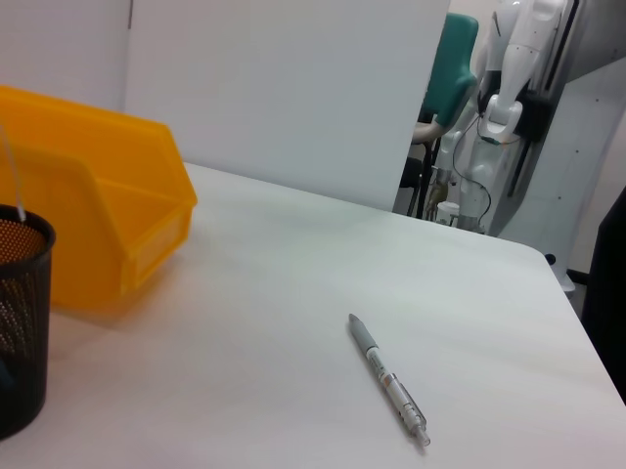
Input: What's the straight distance from the spot at <442, 170> over to the spot at <168, 34> (mm)?
Output: About 1653 millimetres.
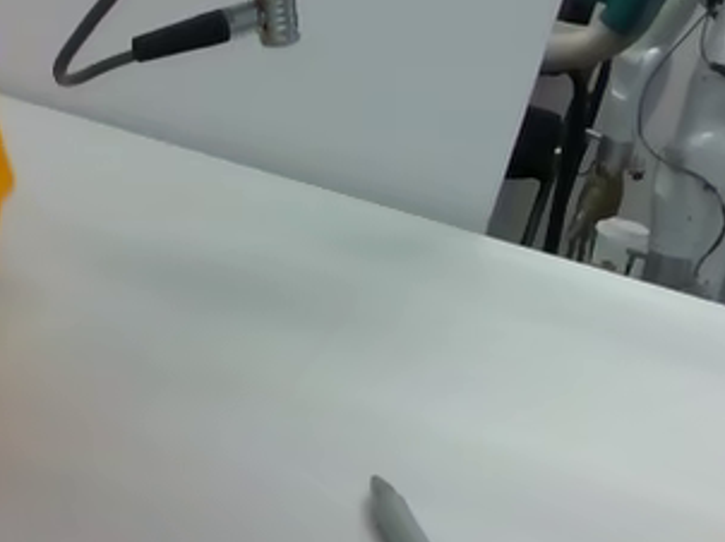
Input: What's the straight distance from the spot at <625, 245> over to the spot at <579, 442> (mm)?
Output: About 1482 millimetres.
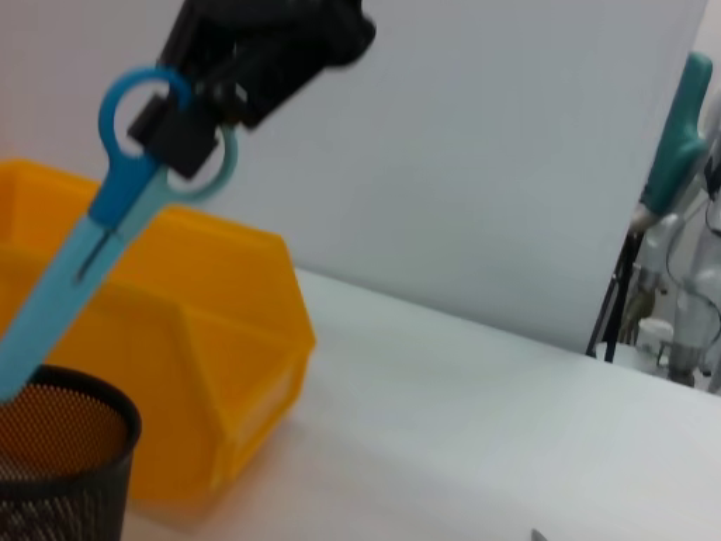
Input: What's the straight distance from the spot at <582, 526> over to the spot at <318, 188> (mm)?
Output: About 439 millimetres.
